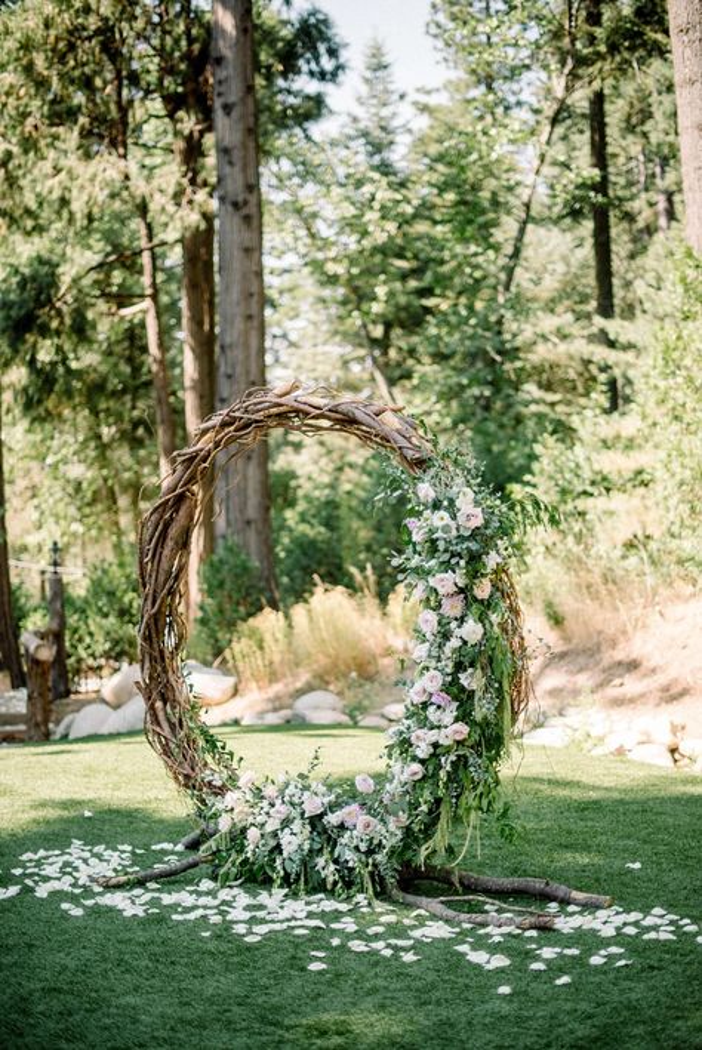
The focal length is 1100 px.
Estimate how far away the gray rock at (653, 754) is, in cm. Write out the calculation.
Edges: (627, 755), (675, 763)
Real size ≈ 29.8 cm
Apparent size = √((675 - 627)² + (763 - 755)²) = 49 px
Depth = focal length × real size / apparent size = 1100 × 29.8 / 49 = 669.0 cm
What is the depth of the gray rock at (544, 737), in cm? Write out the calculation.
Edges: (523, 737), (571, 737)
Real size ≈ 33.3 cm
Apparent size = 571 - 523 = 48 px
Depth = focal length × real size / apparent size = 1100 × 33.3 / 48 = 763.1 cm
